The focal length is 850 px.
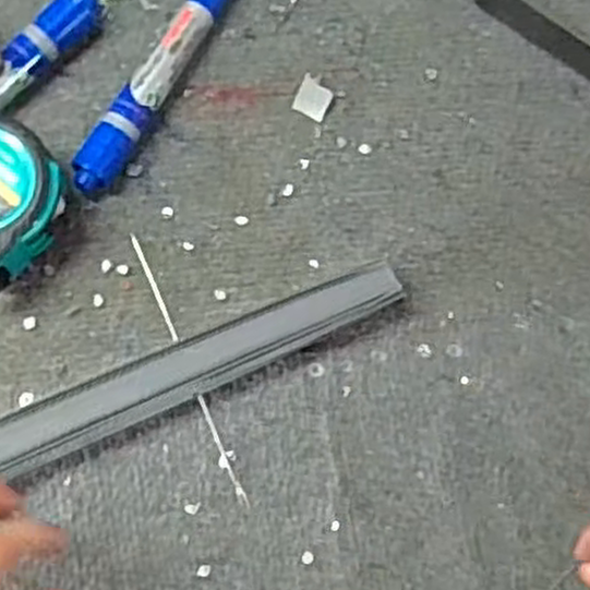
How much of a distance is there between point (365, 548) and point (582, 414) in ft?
0.403

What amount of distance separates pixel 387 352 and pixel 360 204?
75mm

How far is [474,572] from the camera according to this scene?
387 mm

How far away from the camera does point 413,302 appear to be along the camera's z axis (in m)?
0.415

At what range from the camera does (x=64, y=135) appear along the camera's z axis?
1.381 ft

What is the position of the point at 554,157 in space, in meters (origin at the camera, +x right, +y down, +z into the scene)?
(0.131, -0.068, 0.435)

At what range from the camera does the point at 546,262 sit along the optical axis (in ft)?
1.390

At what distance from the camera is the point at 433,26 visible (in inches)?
17.53

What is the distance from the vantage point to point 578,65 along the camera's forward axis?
0.448 meters

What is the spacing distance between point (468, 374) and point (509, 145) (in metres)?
0.119

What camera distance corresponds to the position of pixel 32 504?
0.378 m

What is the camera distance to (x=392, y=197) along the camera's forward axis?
0.426m

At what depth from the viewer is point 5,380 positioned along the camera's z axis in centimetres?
39.0

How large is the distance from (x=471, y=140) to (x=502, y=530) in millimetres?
193

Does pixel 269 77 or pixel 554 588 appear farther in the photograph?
pixel 269 77

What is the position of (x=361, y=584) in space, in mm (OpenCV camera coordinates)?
(31, 133, 382)

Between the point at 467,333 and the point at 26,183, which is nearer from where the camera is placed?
the point at 26,183

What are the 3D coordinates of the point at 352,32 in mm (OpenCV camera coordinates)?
(29, -132, 442)

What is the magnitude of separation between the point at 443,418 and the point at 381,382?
34 mm

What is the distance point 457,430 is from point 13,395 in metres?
0.208
